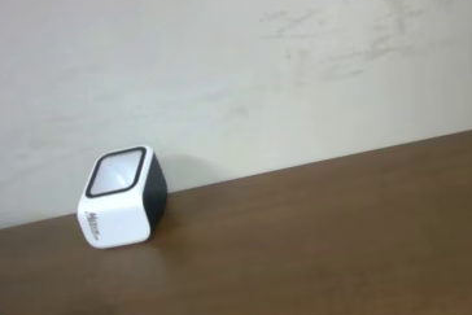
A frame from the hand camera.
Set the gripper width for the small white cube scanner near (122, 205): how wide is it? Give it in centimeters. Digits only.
11.6
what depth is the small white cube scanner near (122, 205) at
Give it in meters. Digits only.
0.510
